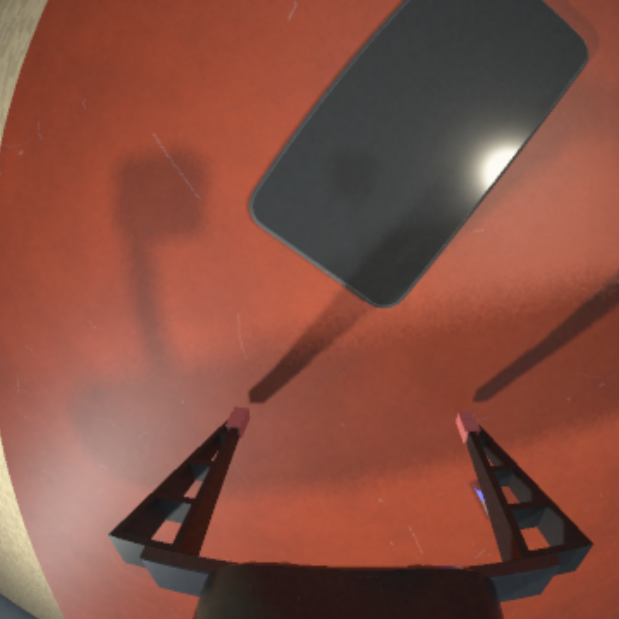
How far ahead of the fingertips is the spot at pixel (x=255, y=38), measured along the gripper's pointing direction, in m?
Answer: 0.006 meters along the approach axis.
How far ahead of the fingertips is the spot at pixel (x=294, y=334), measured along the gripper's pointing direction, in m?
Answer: 0.005 meters along the approach axis.
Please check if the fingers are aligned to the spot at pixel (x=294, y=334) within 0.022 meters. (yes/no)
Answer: No
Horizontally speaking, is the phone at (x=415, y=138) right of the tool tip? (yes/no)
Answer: Yes
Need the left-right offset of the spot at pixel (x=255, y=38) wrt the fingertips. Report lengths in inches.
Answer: Probably 1.6 inches to the left.
